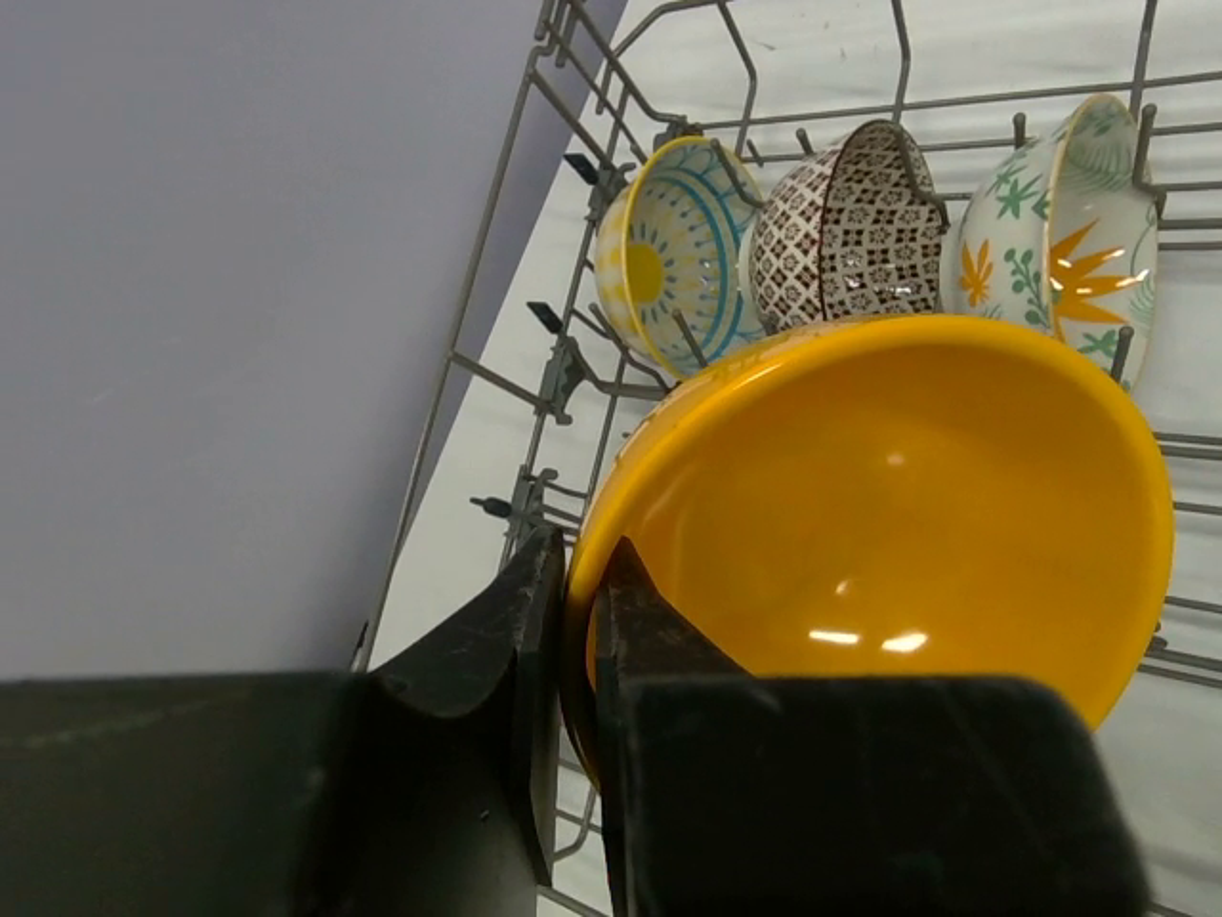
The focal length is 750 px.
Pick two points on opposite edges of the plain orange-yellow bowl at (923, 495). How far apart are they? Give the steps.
Physical size ≈ 10.2 cm
Edges: (573, 565), (1169, 503)
Size in pixels = sqrt((1169 - 573)^2 + (565 - 503)^2) = 599 px
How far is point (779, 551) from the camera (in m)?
0.171
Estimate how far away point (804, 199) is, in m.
0.297
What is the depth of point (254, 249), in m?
0.415
